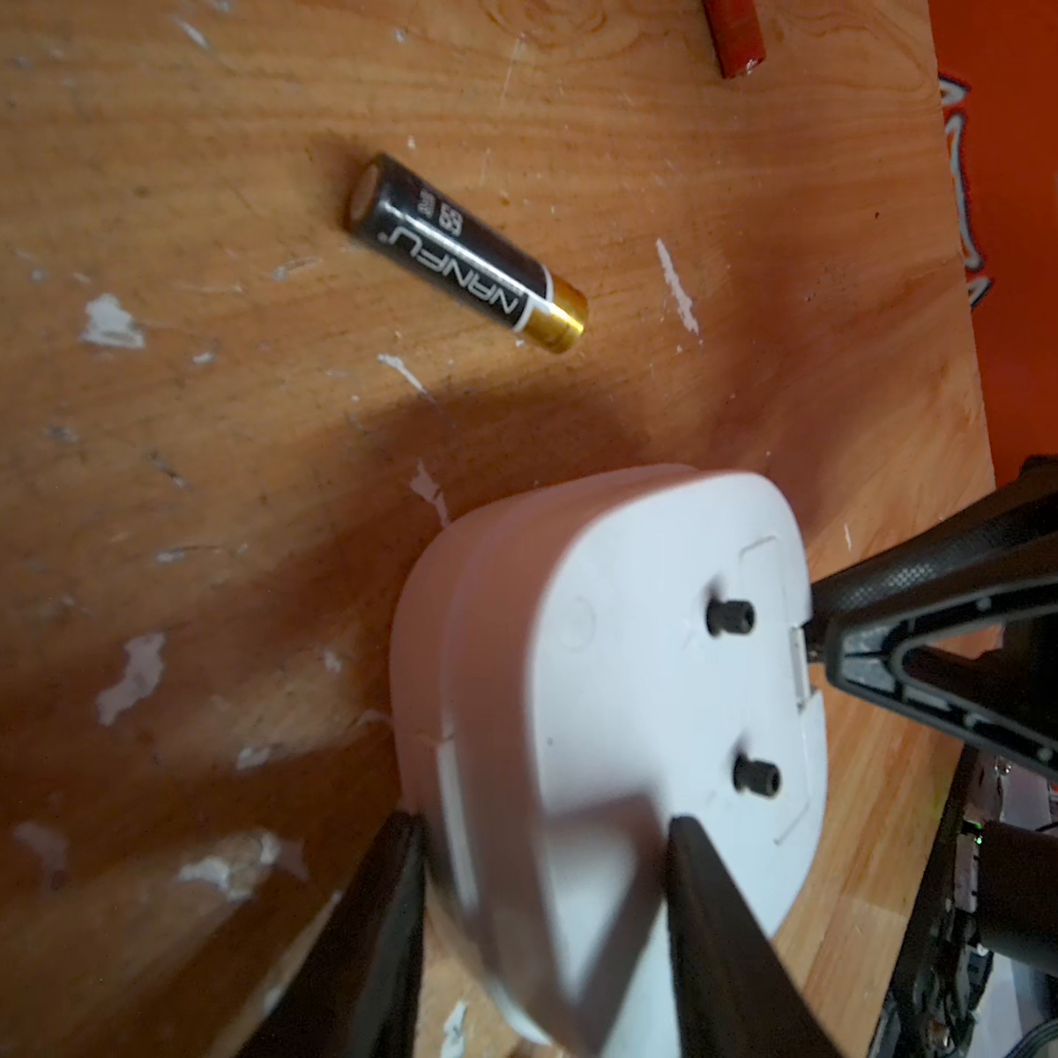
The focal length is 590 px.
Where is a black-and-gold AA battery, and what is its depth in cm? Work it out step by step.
Location: (405, 218)
Opposite edges: (357, 185), (577, 339)
Apparent span = √((577 − 357)² + (339 − 185)²) = 269 px
Physical span ≈ 4.9 cm
Distance = focal length × physical span / apparent span = 590 × 4.9 / 269 = 10.7 cm
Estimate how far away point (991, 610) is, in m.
0.133
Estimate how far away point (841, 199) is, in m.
0.268
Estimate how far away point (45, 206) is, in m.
0.075
